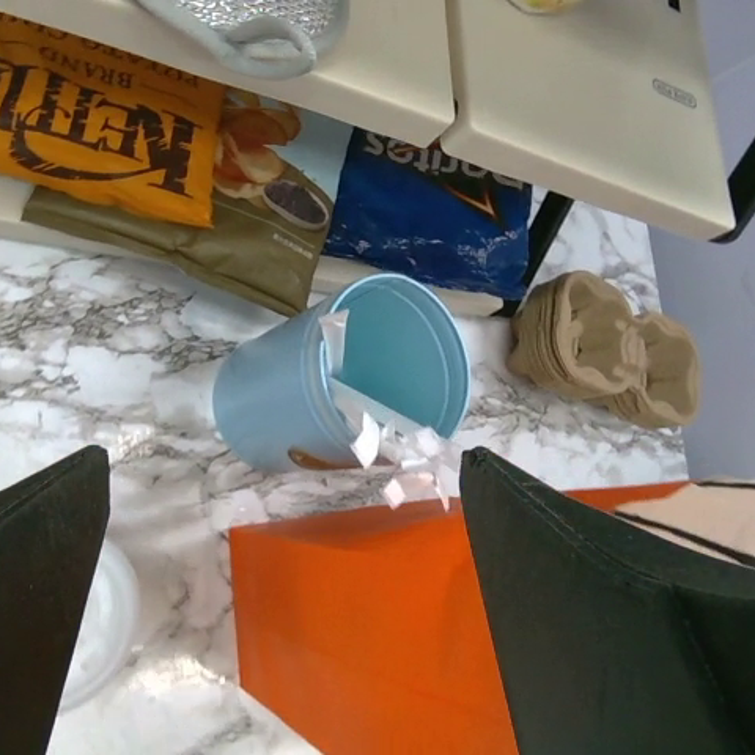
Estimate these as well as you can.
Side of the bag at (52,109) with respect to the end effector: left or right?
left

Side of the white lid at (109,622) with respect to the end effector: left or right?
left

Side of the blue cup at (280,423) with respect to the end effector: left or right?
left

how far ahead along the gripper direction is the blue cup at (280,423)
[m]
0.139 m

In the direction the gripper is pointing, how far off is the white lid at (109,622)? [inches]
1.5 in

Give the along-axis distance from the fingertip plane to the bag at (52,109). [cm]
26.9 cm

